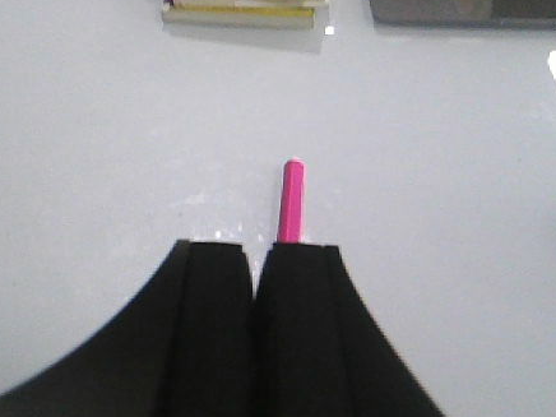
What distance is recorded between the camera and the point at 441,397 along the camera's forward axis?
1.319 ft

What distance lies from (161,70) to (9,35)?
16.1cm

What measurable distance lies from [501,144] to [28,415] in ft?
1.697

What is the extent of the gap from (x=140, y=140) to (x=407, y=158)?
222mm

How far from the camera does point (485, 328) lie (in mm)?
431

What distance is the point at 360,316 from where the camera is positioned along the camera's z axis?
0.311ft

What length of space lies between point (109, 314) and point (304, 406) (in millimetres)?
371

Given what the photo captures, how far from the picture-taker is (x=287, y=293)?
0.327 feet

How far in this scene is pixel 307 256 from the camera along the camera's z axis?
0.112 m

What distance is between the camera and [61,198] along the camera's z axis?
0.480 metres

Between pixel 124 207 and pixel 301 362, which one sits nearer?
pixel 301 362

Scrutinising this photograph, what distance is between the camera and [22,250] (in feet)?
1.480

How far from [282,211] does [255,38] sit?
22.0 cm

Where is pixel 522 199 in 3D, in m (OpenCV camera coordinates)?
(0.190, -0.008, 0.497)

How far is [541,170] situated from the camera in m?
0.516

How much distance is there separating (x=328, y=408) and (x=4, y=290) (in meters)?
0.407

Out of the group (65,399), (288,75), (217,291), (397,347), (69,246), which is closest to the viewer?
(65,399)

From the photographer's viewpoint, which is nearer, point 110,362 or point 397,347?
point 110,362

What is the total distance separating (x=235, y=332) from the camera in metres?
0.091

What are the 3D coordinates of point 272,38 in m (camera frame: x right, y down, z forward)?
(-0.005, -0.167, 0.606)

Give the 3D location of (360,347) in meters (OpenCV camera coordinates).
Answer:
(0.011, 0.019, 0.088)

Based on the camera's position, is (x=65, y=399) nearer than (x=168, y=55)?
Yes

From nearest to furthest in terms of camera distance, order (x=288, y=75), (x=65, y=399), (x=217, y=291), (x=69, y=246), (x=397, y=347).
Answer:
(x=65, y=399)
(x=217, y=291)
(x=397, y=347)
(x=69, y=246)
(x=288, y=75)
